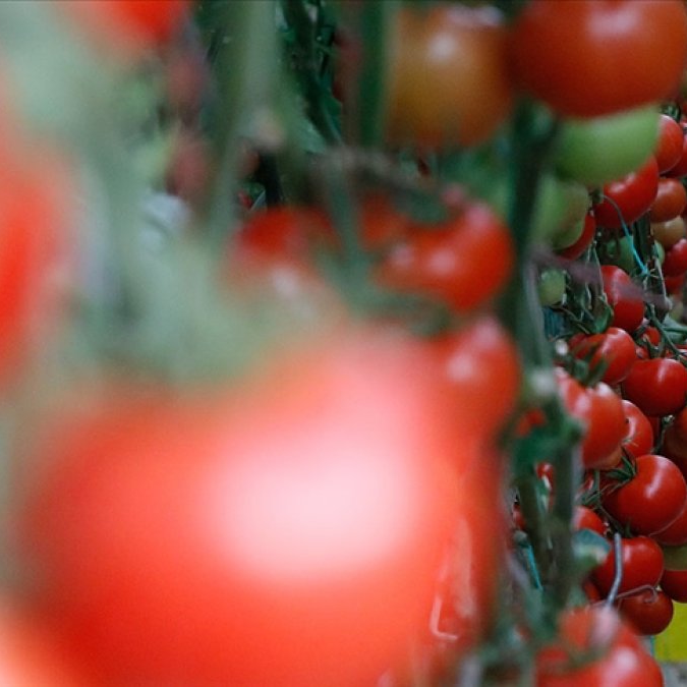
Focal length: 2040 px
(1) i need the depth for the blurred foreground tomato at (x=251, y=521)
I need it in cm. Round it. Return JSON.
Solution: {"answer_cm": 33}
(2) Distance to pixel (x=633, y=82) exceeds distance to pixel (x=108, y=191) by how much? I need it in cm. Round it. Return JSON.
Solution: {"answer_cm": 9}
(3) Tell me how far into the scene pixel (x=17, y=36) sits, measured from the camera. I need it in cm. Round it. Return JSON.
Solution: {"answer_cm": 32}
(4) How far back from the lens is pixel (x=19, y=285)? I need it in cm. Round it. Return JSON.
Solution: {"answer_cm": 32}
